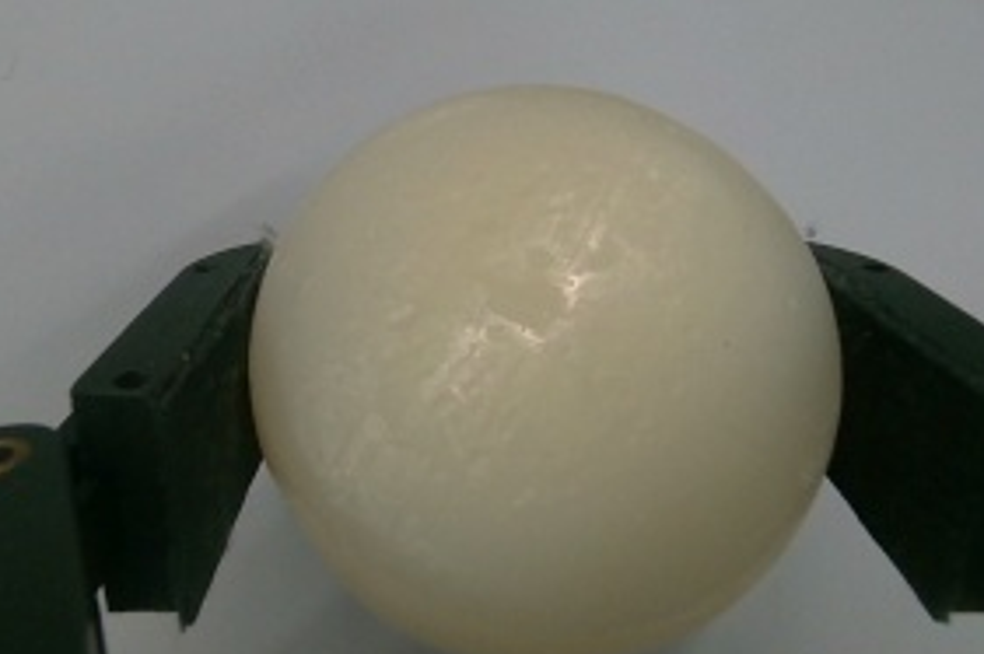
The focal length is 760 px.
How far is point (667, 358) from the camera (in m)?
0.070
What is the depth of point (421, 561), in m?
0.067
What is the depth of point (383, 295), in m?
0.074
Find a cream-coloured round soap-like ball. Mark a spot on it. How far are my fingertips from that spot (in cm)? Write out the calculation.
Where the fingertips would meet: pixel (513, 299), depth ≈ 11.4 cm
Cream-coloured round soap-like ball: pixel (548, 347), depth ≈ 7.0 cm
Forward = object depth − fingertip depth = 7.0 − 11.4 = -4.4 cm
Right of the fingertips ≈ 0.0 cm
Down from the fingertips ≈ 0.2 cm
Straight-line distance = √(forward² + right² + down²) = √((-4.4)² + 0.0² + 0.2²) = 4.4 cm
